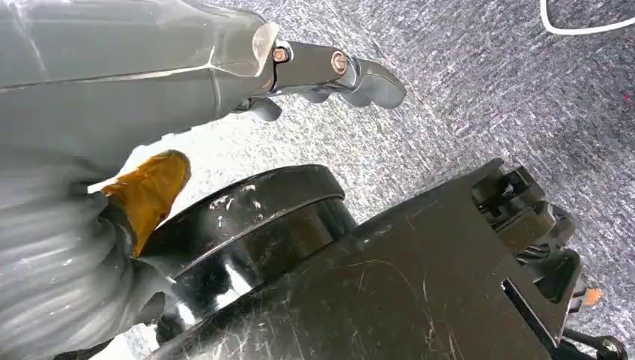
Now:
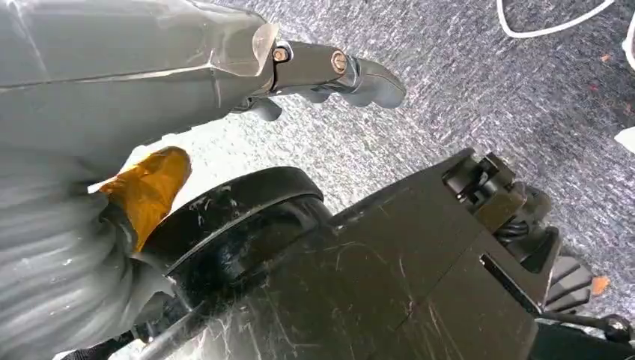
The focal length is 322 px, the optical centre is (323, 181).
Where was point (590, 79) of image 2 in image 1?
[625, 88]
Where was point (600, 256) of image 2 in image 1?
[598, 269]
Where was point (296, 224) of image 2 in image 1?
[320, 232]
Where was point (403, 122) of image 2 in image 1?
[420, 109]
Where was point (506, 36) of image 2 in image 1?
[544, 30]
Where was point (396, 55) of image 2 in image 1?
[424, 37]
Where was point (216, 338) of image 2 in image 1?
[232, 355]
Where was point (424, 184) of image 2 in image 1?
[452, 196]
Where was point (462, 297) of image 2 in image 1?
[481, 326]
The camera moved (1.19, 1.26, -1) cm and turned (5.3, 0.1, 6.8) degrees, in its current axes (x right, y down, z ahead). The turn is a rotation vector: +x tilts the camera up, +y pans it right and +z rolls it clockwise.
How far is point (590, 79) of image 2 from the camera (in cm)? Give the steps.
In image 1: (625, 88)
Lens distortion: small
With the camera's turn undone = (625, 88) rotated by (-5.3, -0.1, -6.8) degrees = (605, 86)
Parallax in x = 605 - 590 = 15 px
Pixels from centre = 605 - 323 = 282 px
Depth = (focal length · move right - pixels from centre · move ahead) / parallax = (322 · 1.19 - 282 · (-1)) / 15 = (383.18 - (-282)) / 15 = 665.18 / 15 = 44.3 cm
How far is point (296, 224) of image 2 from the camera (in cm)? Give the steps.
In image 1: (320, 232)
Lens distortion: small
With the camera's turn undone = (320, 232) rotated by (-5.3, -0.1, -6.8) degrees = (327, 263)
Parallax in y = 263 - 224 = 39 px
Pixels from centre = 263 - 181 = 82 px
Depth = (focal length · move down - pixels from centre · move ahead) / parallax = (322 · 1.26 - 82 · (-1)) / 39 = (405.72 - (-82)) / 39 = 487.72 / 39 = 12.5 cm
